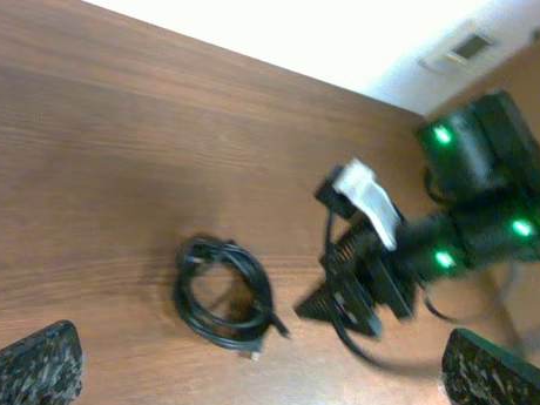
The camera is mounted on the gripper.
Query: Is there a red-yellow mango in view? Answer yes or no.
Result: No.
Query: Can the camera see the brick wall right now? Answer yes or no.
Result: No.
